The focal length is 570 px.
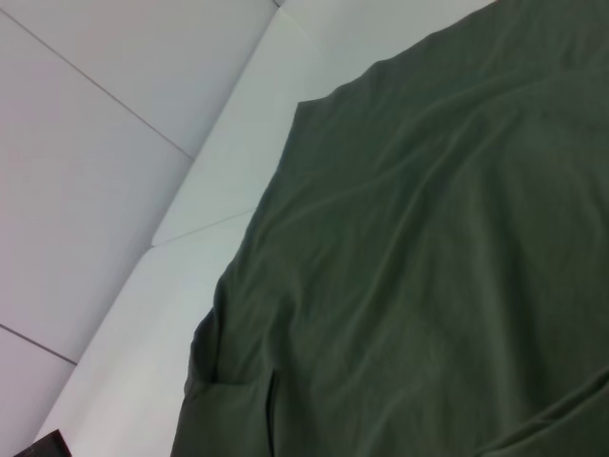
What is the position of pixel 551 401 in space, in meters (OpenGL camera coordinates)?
(0.110, -0.077, -0.265)

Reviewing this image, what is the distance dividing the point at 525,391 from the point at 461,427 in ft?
0.126

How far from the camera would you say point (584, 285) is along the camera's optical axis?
0.290 m

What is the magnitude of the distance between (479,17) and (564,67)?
6.30 inches

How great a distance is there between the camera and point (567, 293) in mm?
294

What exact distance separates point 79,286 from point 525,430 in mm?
749

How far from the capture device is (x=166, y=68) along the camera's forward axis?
1.011m

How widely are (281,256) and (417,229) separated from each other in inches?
6.54

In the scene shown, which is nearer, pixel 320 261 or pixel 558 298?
pixel 558 298

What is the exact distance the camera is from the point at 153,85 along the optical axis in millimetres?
994

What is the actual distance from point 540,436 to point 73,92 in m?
0.858

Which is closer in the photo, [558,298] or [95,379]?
[558,298]

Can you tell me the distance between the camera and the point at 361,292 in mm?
420

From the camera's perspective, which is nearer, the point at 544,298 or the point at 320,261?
the point at 544,298

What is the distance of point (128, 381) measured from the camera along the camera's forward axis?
648 mm

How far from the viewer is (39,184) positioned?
85.7cm

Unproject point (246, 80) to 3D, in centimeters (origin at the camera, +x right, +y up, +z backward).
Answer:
(-11.4, 27.4, -104.6)

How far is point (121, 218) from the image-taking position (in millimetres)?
925

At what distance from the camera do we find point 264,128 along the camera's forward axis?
32.34 inches

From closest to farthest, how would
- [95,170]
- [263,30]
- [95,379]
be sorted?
1. [95,379]
2. [95,170]
3. [263,30]

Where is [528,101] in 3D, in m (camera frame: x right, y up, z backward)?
(0.153, 0.092, -0.409)

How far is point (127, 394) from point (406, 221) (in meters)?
0.384

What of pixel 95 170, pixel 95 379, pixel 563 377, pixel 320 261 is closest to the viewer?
pixel 563 377
